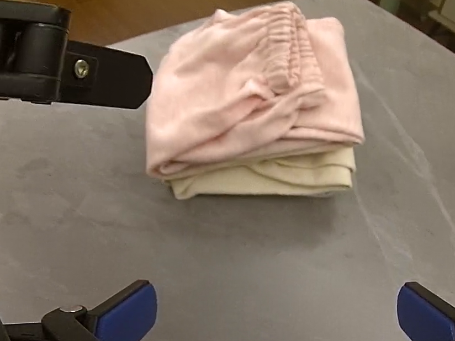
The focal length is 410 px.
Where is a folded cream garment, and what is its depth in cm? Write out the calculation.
Position in the image: (269, 177)
Opposite edges: (173, 194), (355, 168)
Size in pixels = sqrt((355 - 173)^2 + (194 - 168)^2) = 184 px
True size: about 14.8 cm
Distance from the camera = focal length * true size / size in pixels = 410 * 14.8 / 184 = 33.0 cm
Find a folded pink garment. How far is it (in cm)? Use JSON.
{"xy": [253, 94], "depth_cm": 28.2}
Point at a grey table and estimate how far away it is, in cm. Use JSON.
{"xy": [269, 254], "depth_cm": 30.9}
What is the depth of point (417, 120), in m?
0.451
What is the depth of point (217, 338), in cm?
26.0
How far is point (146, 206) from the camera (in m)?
0.317
